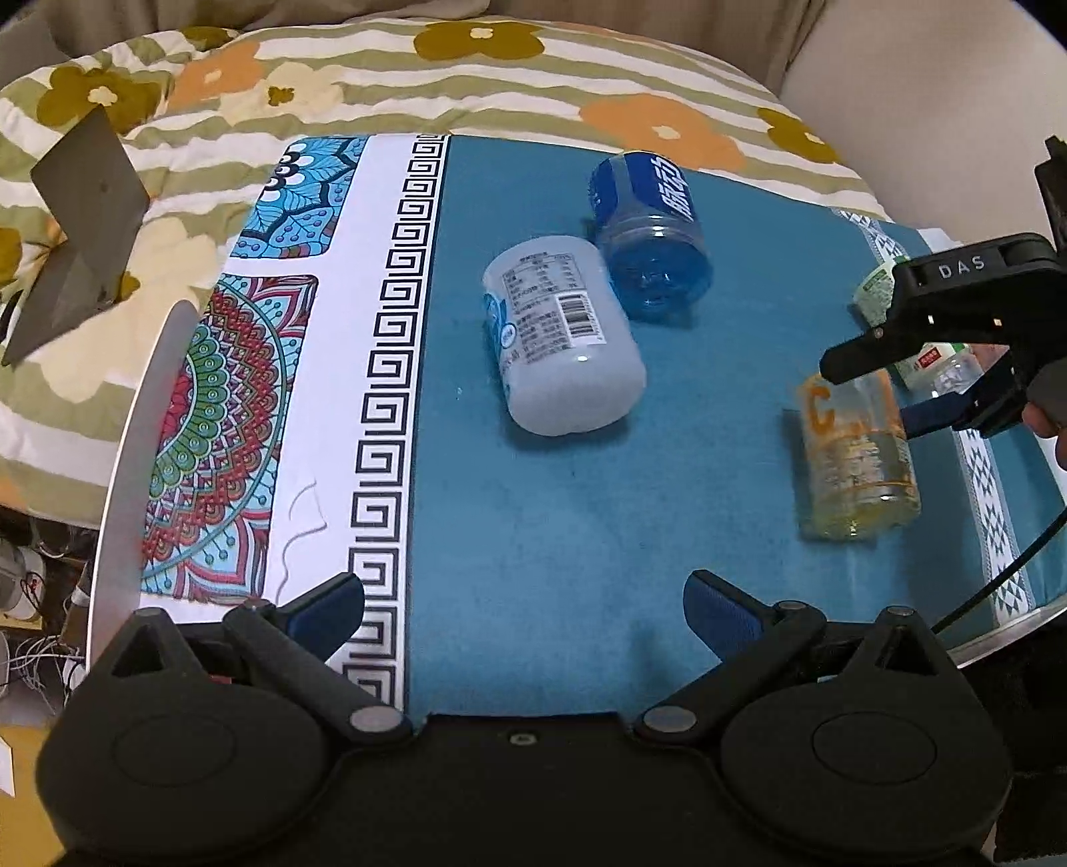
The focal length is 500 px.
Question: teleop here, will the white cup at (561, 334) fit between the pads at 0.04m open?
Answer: No

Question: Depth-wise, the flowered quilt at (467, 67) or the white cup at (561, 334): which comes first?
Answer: The white cup

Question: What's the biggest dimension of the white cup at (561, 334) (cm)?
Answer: Approximately 8.9cm

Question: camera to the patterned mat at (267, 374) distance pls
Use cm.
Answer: Approximately 22.5cm

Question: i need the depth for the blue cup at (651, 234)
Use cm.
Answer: Approximately 21.8cm

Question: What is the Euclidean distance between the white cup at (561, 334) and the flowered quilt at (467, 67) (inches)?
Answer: Approximately 33.2in

